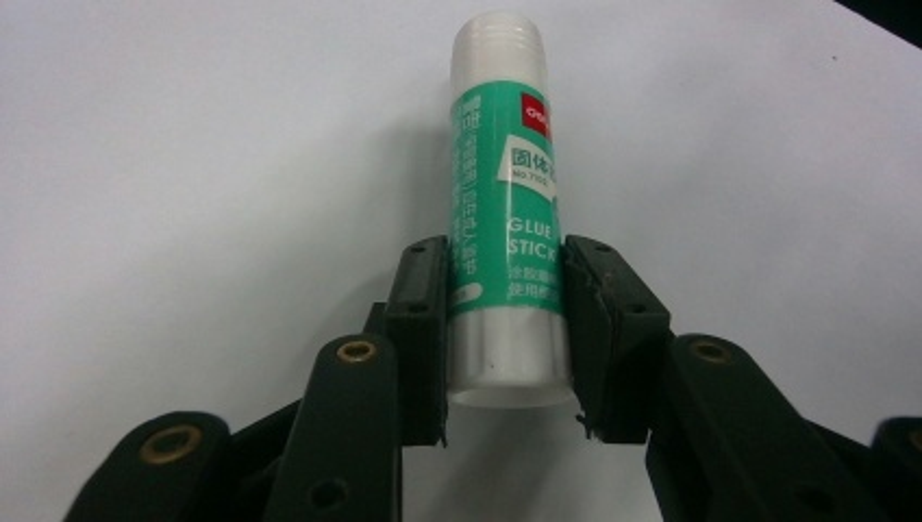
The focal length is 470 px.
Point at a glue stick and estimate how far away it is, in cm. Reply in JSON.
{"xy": [509, 353], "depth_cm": 7.6}
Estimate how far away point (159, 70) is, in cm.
15.5
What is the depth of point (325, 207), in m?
0.141
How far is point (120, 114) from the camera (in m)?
0.146
